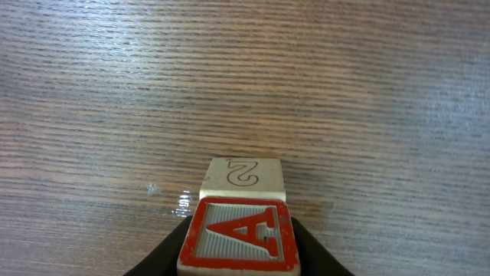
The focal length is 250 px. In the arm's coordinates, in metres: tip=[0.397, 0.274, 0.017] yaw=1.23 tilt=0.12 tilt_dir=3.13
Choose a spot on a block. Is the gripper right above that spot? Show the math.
Block: at (239, 244)
Where the gripper would land: (244, 193)
Gap right in the image: about 0.000 m
Gap up in the image: about 0.013 m, ignoring height (the point only appears below the landing spot because of the viewpoint)
Image right, in the arm's axes = (cos(yaw), sin(yaw)) = (cos(1.23), sin(1.23)) = (0.334, 0.942)
Image up, in the arm's axes = (-sin(yaw), cos(yaw)) = (-0.942, 0.334)
Move = gap right * image right + gap up * image up = 0.000 * (0.334, 0.942) + 0.013 * (-0.942, 0.334) = (-0.012, 0.004) m
Target = tip + move = (0.397, 0.274) + (-0.012, 0.004) = (0.385, 0.278) m
Length of the move = sqrt((-0.012)^2 + 0.004^2) = 0.013 m
Lined up (within 0.02 m)? 0.013 < 0.02, so yes
